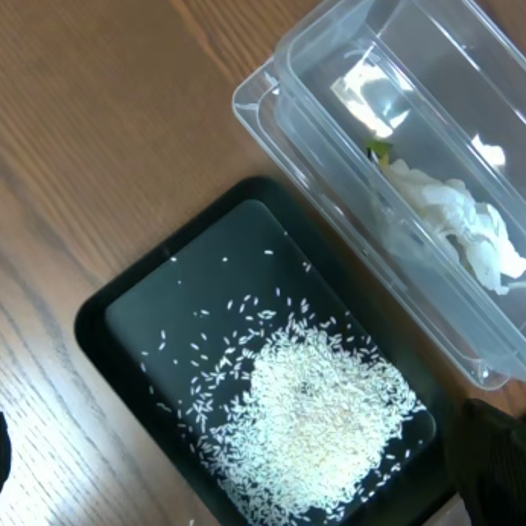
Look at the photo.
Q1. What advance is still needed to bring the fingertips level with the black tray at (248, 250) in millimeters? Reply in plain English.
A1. Measured along the approach axis, the fingertips are short of the black tray at (248, 250) by 290 millimeters.

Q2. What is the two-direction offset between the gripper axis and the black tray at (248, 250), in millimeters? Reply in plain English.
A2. The in-plane displacement from the gripper axis to the black tray at (248, 250) amounts to 19 millimeters to the right and 101 millimeters down.

